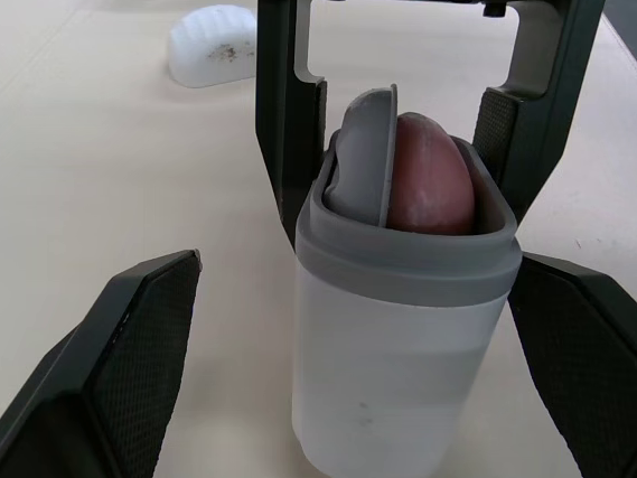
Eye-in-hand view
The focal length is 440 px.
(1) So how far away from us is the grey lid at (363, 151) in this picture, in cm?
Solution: 8.1
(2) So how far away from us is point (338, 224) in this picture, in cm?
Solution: 7.3
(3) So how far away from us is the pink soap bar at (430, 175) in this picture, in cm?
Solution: 8.1
